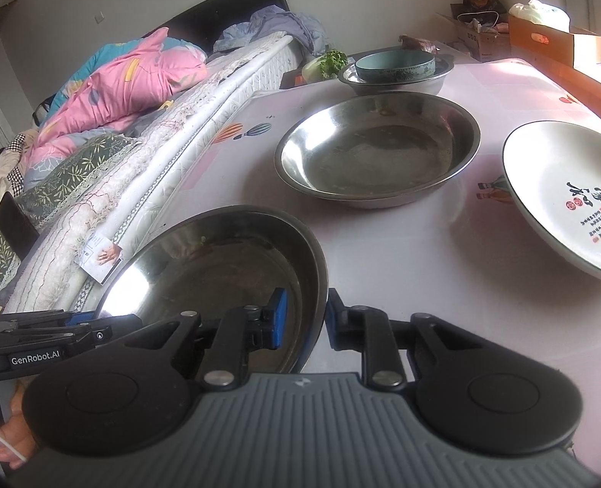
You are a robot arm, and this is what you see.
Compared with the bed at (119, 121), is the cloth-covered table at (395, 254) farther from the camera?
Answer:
No.
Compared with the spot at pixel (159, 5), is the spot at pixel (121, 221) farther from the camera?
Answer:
No.
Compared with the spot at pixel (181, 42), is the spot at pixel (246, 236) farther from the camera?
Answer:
No.
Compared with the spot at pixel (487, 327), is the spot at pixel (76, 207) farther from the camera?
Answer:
Yes.
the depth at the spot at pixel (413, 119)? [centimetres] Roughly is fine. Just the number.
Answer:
27
